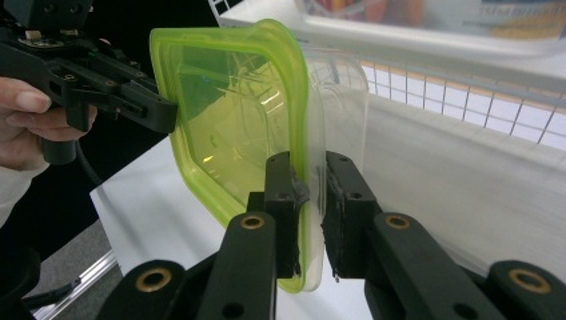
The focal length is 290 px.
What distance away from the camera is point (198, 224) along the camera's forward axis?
39.6 centimetres

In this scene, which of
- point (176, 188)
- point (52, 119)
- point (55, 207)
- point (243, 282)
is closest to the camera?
point (243, 282)

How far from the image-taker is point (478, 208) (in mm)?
281

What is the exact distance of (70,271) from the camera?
4.219 ft

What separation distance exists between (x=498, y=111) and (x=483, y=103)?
2.1 centimetres

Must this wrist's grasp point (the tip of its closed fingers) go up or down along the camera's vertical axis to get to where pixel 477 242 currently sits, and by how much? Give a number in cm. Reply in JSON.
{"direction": "down", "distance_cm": 6.9}

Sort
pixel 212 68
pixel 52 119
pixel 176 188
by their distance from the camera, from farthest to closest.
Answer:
pixel 176 188 > pixel 52 119 > pixel 212 68

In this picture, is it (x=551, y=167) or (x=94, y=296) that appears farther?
(x=94, y=296)

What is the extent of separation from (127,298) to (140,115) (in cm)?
18.6

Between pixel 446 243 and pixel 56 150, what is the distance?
364mm

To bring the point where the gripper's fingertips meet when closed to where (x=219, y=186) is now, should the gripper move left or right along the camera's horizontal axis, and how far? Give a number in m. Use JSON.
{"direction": "left", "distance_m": 0.054}

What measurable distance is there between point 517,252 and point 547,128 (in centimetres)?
16.2

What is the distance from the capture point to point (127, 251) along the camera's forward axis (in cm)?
40.2

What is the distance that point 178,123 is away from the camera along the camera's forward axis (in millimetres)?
214

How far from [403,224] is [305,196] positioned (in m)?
0.03

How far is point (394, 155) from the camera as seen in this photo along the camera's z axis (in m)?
0.35

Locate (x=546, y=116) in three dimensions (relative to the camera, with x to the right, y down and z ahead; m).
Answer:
(0.302, -0.049, 0.329)

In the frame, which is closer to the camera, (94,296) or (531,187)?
(531,187)

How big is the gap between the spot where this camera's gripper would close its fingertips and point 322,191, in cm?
1.9

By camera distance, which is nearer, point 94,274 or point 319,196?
point 319,196

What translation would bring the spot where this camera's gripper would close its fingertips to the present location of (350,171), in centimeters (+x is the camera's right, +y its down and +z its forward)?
(1.2, -0.3, -2.1)

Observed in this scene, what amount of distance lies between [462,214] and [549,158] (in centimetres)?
11.1

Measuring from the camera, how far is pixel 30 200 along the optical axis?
1.03m

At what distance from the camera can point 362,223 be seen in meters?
0.08

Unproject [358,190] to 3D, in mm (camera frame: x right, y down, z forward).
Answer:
(21, 8, 80)

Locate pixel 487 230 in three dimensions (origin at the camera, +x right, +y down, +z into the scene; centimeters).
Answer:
(19.0, 6.5, 26.6)

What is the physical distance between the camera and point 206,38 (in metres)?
0.14
